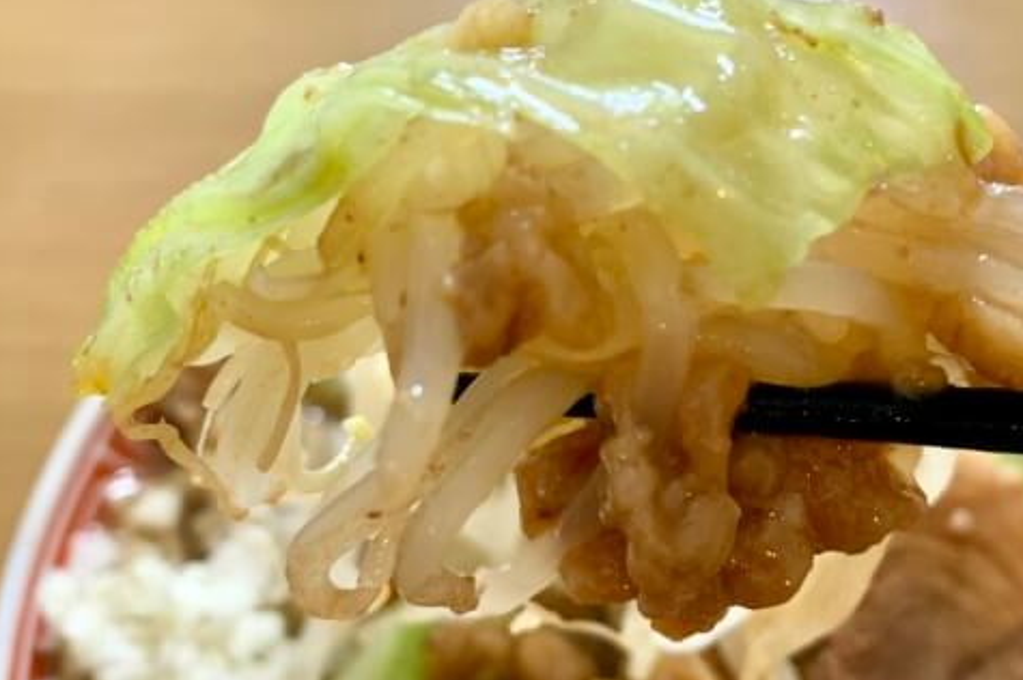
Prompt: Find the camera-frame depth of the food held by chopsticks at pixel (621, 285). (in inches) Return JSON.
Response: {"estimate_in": 9.9}

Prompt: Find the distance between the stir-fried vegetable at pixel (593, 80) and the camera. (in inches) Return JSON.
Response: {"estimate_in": 9.7}

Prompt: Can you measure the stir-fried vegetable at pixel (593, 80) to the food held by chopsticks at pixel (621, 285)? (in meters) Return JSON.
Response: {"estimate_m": 0.022}

